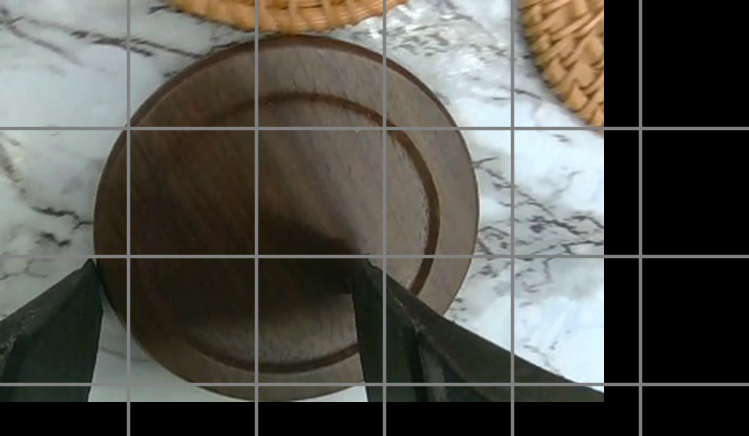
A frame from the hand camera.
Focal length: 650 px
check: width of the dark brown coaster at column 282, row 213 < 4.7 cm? No.
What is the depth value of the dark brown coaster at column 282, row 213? About 14.5 cm.
